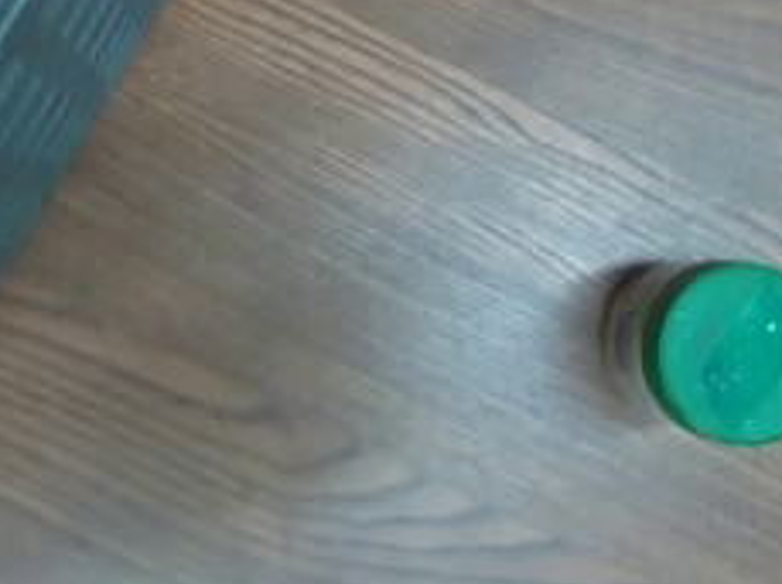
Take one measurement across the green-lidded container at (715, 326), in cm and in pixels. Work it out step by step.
Real size ~ 6.3 cm
Edge pixels: (718, 264), (718, 442)
Apparent size = 442 - 264 = 178 px
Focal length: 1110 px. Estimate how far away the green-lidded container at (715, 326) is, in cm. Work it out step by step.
Depth = focal length * real size / apparent size = 1110 * 6.3 / 178 = 39.3 cm
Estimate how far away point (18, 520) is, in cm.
45.0
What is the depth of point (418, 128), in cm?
48.0
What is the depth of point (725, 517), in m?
0.47
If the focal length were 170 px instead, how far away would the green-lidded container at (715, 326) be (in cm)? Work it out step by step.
Depth = focal length * real size / apparent size = 170 * 6.3 / 178 = 6.0 cm
